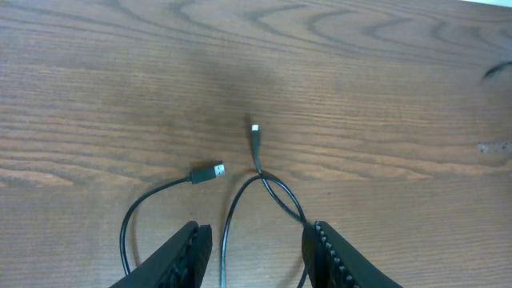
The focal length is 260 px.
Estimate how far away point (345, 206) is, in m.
0.322
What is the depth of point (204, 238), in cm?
9.9
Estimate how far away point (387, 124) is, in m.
0.375
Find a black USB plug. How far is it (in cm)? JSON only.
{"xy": [203, 174], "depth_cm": 29.7}
